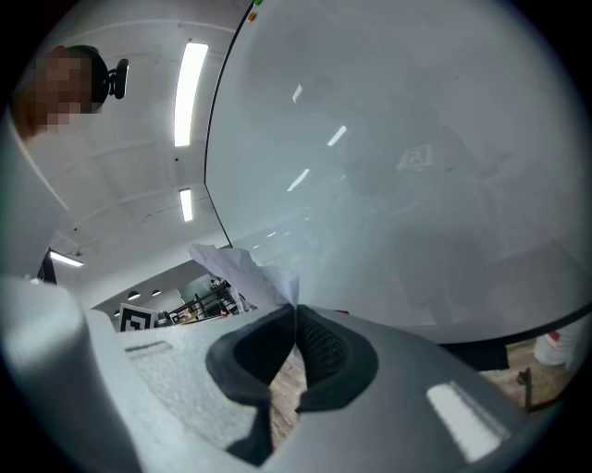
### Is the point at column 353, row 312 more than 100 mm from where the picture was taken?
yes

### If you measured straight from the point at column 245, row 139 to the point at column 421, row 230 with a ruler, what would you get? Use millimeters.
roughly 408 mm

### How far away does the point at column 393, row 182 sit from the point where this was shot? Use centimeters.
Roughly 13.5 cm from the viewpoint.

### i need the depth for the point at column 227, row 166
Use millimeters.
Its depth is about 446 mm.

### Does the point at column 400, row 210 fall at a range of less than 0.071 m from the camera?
no

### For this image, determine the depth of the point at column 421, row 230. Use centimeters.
The depth is 12.9 cm.

